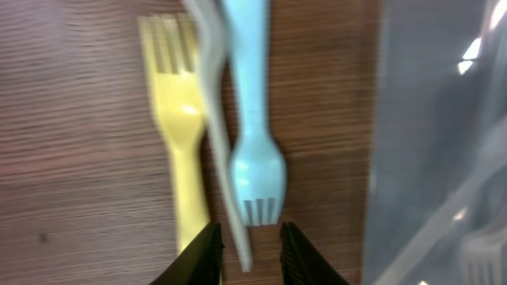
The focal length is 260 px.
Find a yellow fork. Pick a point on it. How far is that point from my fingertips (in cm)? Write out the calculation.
Where the fingertips would meet: at (251, 234), depth ~ 9.5 cm
Yellow fork: at (168, 35), depth ~ 11.5 cm
Ahead = object depth - fingertip depth = 11.5 - 9.5 = 2.0 cm
Right of the fingertips ~ -3.7 cm
Down from the fingertips ~ -8.2 cm
Distance = sqrt(ahead**2 + right**2 + down**2) = sqrt(2.0**2 + (-3.7)**2 + (-8.2)**2) = 9.2 cm
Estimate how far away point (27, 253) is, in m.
0.151
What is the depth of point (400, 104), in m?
0.128
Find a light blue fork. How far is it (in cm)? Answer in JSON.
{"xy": [257, 162], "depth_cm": 12.7}
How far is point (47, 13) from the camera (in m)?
0.112
